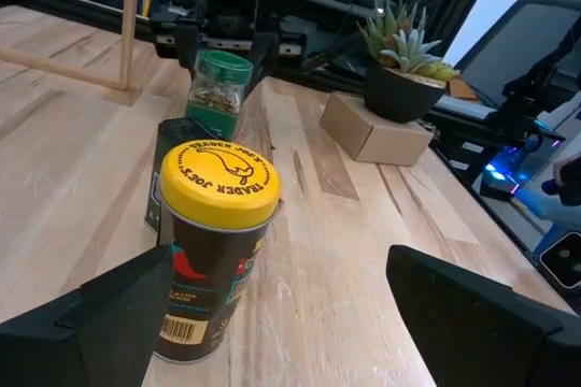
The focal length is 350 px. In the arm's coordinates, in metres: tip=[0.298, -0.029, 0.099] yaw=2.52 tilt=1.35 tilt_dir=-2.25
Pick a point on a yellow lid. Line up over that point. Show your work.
Yellow lid: at (218, 177)
Going straight down, the gripper lands: below the image
Gap right in the image ~ -0.020 m
Gap up in the image ~ 0.035 m
Image right, in the arm's axes = (cos(yaw), sin(yaw)) = (cos(2.52), sin(2.52)) = (-0.813, 0.582)
Image up, in the arm's axes = (-sin(yaw), cos(yaw)) = (-0.582, -0.813)
Move = gap right * image right + gap up * image up = -0.020 * (-0.813, 0.582) + 0.035 * (-0.582, -0.813) = (-0.004, -0.040) m
Goal = tip + move = (0.298, -0.029) + (-0.004, -0.040) = (0.294, -0.069) m
Distance to move = sqrt((-0.004)**2 + (-0.040)**2) = 0.040 m
Lined up already (within 0.02 m)? 0.040 >= 0.02, so no
